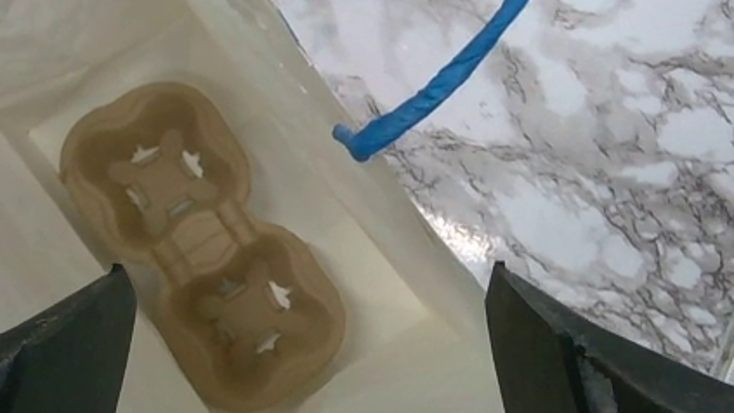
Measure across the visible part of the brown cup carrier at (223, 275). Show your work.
Real size ≈ 21.8 cm
Opposite edges: (109, 104), (300, 390)
Size in the image = √((300 − 109)² + (390 − 104)²) = 344 px
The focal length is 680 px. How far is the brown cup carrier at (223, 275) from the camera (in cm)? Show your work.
Distance from the camera = focal length × real size / size in the image = 680 × 21.8 / 344 = 43.1 cm
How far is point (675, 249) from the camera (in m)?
0.48
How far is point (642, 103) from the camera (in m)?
0.48
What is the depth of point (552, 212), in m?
0.48
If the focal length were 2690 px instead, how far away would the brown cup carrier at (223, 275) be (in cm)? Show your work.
Distance from the camera = focal length × real size / size in the image = 2690 × 21.8 / 344 = 170.5 cm
